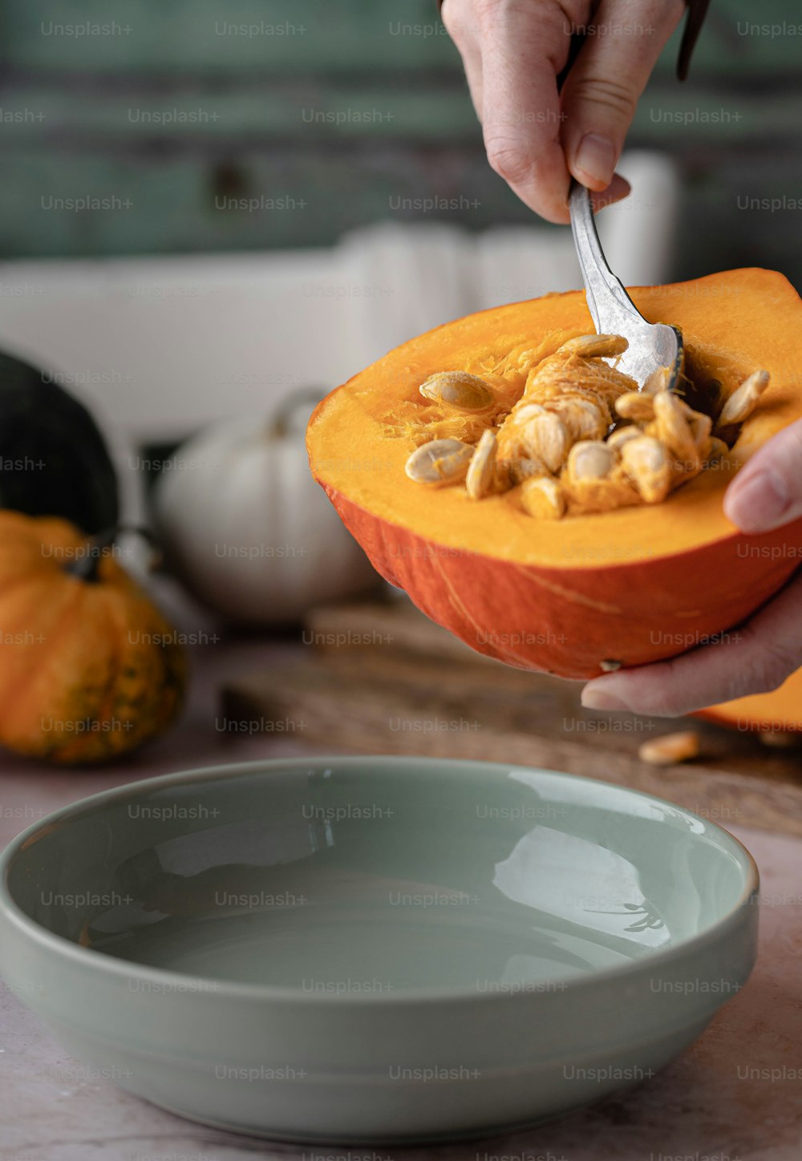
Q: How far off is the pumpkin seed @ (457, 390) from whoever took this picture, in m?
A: 0.641 m
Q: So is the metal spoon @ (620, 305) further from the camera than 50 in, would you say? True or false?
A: false
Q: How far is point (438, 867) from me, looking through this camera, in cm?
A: 67.0 cm
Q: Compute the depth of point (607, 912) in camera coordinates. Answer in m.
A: 0.636 m
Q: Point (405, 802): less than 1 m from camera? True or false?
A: true
